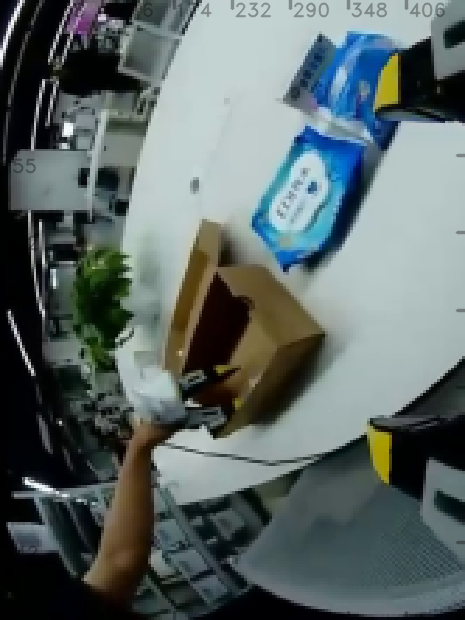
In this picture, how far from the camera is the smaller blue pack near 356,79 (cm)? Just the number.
17.3
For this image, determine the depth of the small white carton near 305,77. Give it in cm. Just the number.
23.3
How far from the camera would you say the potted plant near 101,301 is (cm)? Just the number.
73.9
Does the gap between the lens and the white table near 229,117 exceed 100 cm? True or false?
false
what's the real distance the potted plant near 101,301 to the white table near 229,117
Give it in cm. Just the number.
60.6
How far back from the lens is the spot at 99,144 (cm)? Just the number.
241.7
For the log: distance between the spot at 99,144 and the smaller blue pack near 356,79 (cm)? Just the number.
326.3
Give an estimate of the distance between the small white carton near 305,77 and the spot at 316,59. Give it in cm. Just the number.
3.1
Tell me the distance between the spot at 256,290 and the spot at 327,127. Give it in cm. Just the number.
24.3
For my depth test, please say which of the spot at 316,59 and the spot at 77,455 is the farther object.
spot at 77,455
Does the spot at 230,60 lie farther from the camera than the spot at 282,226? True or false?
true
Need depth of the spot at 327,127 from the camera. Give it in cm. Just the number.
27.5
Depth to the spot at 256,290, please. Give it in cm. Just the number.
36.5
